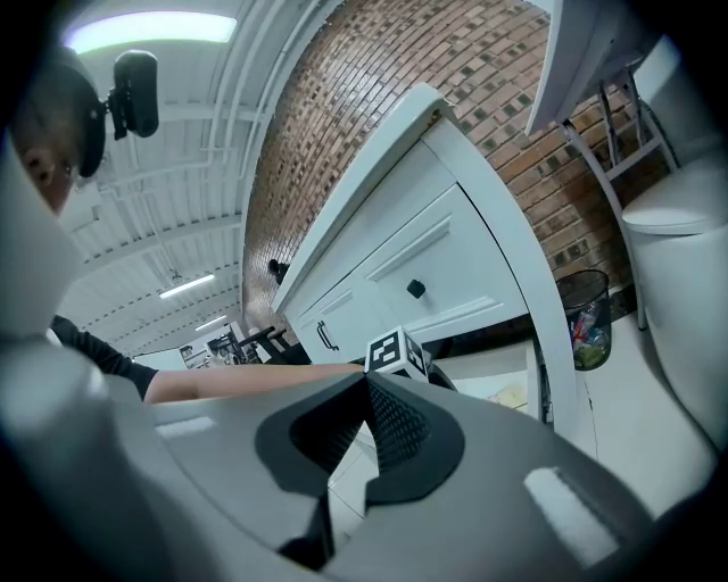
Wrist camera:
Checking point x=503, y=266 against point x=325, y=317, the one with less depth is point x=503, y=266.
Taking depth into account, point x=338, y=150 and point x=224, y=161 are 185.4 cm apart.
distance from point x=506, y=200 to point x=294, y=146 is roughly 149.6 cm
